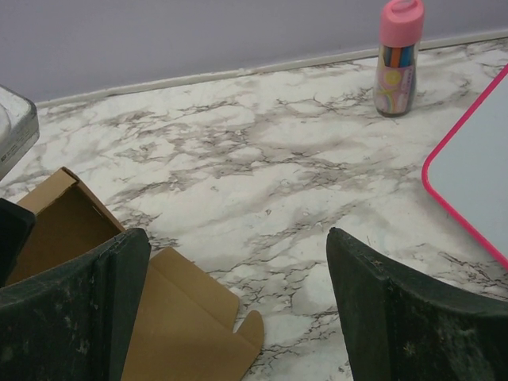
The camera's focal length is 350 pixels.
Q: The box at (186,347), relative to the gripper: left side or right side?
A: left
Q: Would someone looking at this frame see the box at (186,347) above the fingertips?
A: no
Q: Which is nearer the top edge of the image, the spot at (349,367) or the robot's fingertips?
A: the robot's fingertips
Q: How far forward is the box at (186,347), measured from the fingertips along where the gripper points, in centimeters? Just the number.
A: 0.8
